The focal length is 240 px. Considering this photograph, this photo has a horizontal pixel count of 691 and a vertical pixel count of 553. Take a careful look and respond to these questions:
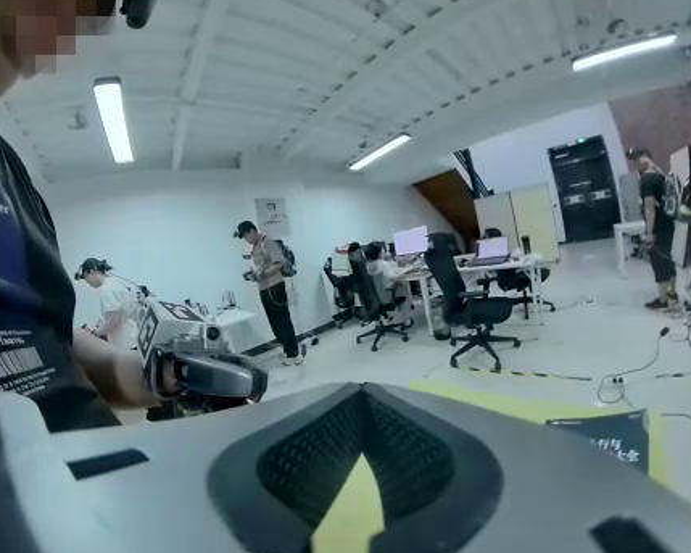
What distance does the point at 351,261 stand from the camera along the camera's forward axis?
2.668m

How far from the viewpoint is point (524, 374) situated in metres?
1.496

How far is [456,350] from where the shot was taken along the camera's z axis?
223.1 cm

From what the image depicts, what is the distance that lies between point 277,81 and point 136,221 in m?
2.400

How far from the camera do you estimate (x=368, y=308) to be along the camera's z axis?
8.984ft

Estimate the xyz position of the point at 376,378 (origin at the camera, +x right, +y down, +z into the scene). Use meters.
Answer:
(0.275, 0.940, 2.145)

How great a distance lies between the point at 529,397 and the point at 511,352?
0.633 meters

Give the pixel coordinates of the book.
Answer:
(603, 439)

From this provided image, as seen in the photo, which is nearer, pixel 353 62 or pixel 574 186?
pixel 353 62

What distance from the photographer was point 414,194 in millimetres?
5695

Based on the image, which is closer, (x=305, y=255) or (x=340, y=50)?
(x=340, y=50)

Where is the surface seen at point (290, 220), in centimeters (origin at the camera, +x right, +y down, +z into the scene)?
(-86.3, -87.9, 370.6)

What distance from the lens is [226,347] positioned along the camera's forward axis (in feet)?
0.928

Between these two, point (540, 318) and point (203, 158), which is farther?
point (203, 158)

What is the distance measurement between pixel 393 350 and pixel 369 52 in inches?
120.84

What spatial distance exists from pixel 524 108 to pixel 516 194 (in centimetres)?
262.0

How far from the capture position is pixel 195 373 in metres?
0.210

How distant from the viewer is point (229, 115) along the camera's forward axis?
2.348m
